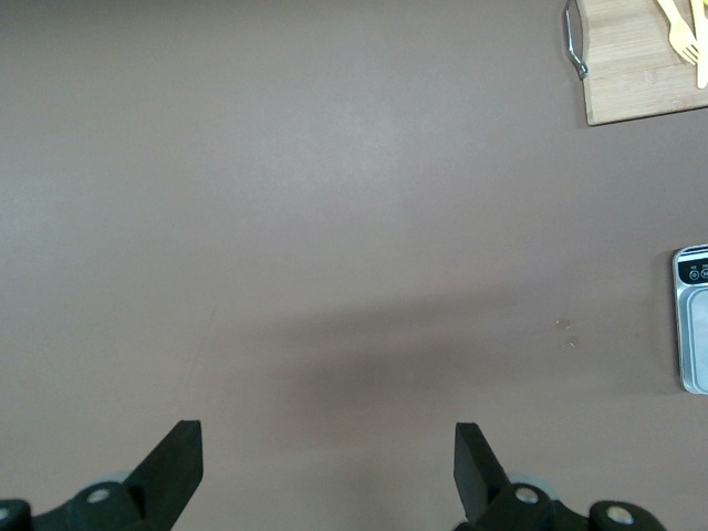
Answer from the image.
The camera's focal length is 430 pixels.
(1) Compute the depth of pixel (624, 258) in camera coordinates. (Unit: millimetres) A rough figure will do. Leave out the unit.
Solution: 577
(2) Pixel (299, 491) to pixel (366, 513), how far, in millimetres? A rough figure will do. Leave out the unit.
Solution: 106
(3) What is the distance between the camera and pixel (573, 506), in millimetres? A rough figure will do. Leave out the unit.
Solution: 623
(4) distance camera pixel (299, 491)
(Unit: millimetres) A rough figure will do. Leave out the unit.
Solution: 635
(5) Estimate the distance between the camera and pixel (573, 262). (Unit: millimetres) A rough figure will do. Leave out the unit.
Solution: 580
